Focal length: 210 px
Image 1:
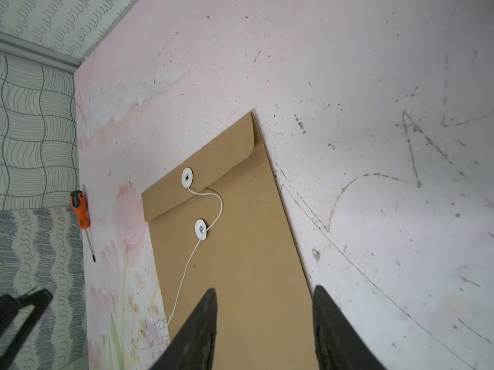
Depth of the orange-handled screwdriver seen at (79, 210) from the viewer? roughly 49.4 centimetres
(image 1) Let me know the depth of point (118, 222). roughly 41.4 centimetres
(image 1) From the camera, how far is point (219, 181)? roughly 24.7 centimetres
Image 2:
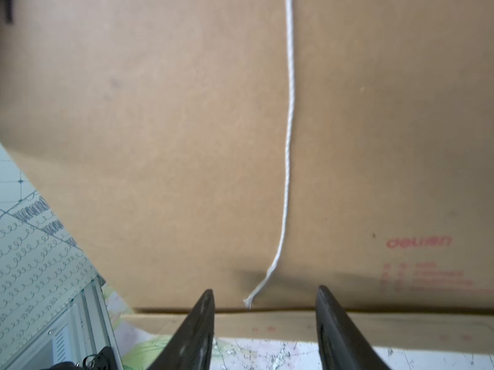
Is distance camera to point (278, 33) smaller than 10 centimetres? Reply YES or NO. YES
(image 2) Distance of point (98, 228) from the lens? roughly 11.2 centimetres
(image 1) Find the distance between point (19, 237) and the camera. roughly 49.2 centimetres
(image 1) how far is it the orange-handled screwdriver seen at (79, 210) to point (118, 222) roughly 15.3 centimetres
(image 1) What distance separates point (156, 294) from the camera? roughly 33.8 centimetres
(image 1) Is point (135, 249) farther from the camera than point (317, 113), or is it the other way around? point (135, 249)
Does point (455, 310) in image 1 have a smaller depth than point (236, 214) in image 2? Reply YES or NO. NO
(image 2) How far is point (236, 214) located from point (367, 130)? roughly 5.7 centimetres
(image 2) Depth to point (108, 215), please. roughly 10.7 centimetres
